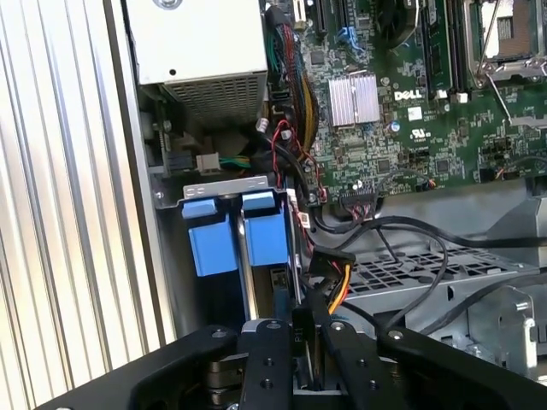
Prompt: I'd like the distance from the camera to the spot at (449, 120). In centimeters, please. A rough figure will do. Answer in JSON.
Response: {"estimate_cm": 32}

Prompt: How far off is the spot at (177, 305) from whoever took this picture (centimeters)? A rough figure will do. Answer in JSON.
Response: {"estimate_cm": 19}

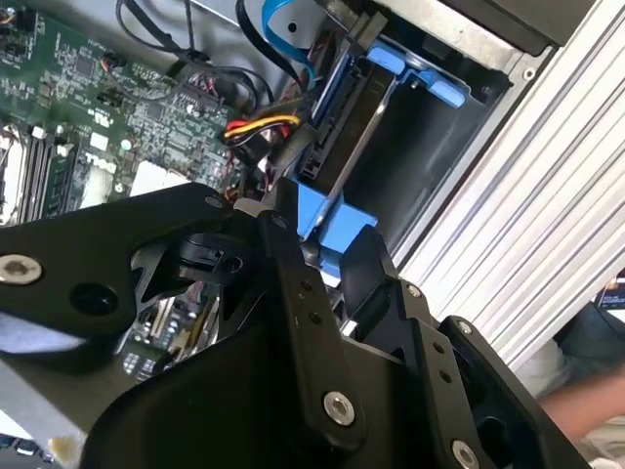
Prompt: I'd like the distance from the camera to the spot at (461, 18). In centimeters, please. A rough figure will do. Answer in JSON.
Response: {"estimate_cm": 15}

Prompt: How far off is the disk @ (338, 219) from whoever took this picture (centimeters)? A rough figure will do. Answer in JSON.
Response: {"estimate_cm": 20}

